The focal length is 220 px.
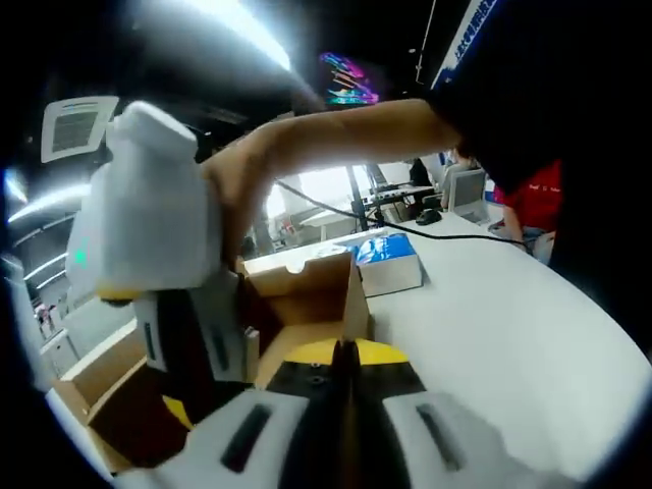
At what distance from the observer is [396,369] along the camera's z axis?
0.263ft

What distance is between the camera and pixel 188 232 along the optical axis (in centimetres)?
7.7

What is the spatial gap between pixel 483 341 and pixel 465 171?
1564mm

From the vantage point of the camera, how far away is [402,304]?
28.7cm

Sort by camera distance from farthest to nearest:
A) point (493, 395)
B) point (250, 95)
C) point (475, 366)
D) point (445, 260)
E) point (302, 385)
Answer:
point (250, 95), point (445, 260), point (475, 366), point (493, 395), point (302, 385)

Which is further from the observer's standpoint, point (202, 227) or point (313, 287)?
point (313, 287)

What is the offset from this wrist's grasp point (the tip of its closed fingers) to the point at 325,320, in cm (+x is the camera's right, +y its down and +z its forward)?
(-1.8, 5.5, 18.0)

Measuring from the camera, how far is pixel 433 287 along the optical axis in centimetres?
30.3

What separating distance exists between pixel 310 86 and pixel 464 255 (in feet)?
2.82

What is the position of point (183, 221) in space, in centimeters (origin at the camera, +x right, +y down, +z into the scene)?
(-6.4, -1.1, 7.3)

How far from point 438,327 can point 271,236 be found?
475.7 centimetres

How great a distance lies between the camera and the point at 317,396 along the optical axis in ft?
0.21

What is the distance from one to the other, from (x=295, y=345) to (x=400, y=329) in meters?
0.14

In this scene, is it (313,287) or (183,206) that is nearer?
(183,206)

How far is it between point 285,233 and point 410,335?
4605 mm

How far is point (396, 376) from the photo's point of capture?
7.4 centimetres

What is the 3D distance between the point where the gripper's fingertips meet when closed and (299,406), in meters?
0.07

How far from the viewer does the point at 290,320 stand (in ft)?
1.03

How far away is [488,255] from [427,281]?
0.463 feet

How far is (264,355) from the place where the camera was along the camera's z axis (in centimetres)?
25.9

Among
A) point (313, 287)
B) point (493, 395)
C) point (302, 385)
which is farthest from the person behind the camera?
point (313, 287)

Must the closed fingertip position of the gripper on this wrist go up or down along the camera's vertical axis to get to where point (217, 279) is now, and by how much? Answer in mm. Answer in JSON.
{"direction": "up", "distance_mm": 32}

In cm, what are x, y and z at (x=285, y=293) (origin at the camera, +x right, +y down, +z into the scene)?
(-7.7, 6.6, 29.9)

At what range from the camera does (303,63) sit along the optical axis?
669mm

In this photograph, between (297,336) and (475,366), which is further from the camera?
(297,336)

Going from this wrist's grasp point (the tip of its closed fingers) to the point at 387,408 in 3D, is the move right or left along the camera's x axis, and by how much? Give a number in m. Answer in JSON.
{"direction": "right", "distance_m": 0.018}

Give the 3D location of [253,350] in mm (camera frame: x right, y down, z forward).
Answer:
(-55, 66, 120)
